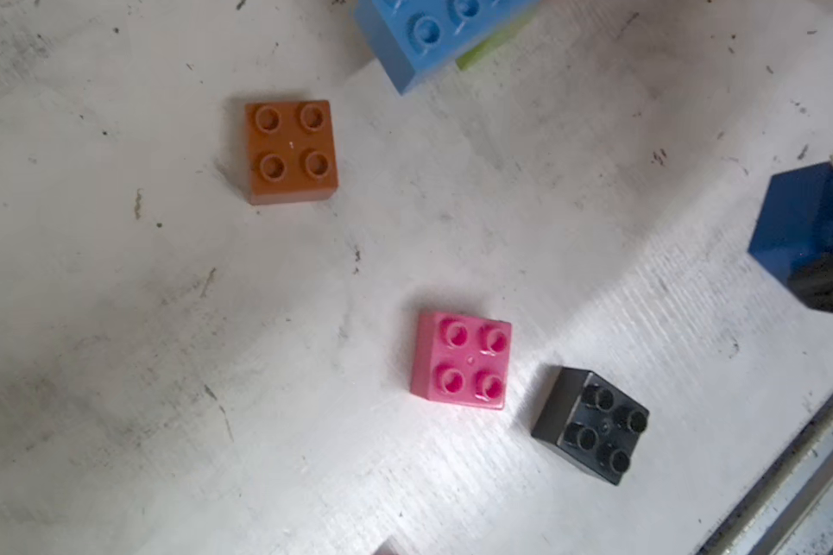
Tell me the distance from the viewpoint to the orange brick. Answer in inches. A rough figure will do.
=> Its depth is about 8 in.
